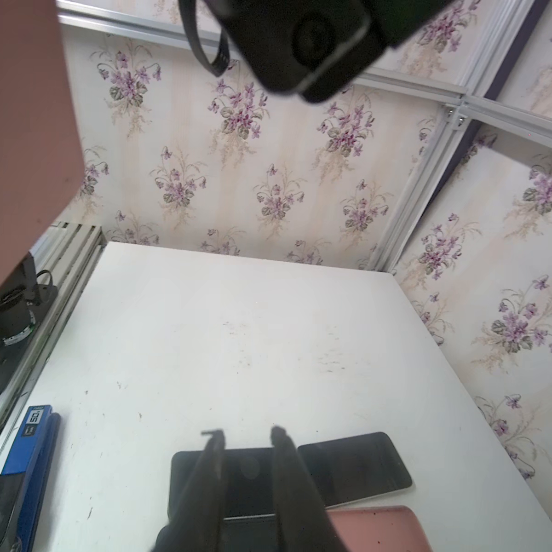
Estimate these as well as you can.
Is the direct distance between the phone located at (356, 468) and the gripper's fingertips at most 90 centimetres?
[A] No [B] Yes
[B]

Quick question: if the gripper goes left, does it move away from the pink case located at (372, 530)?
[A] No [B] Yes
[B]

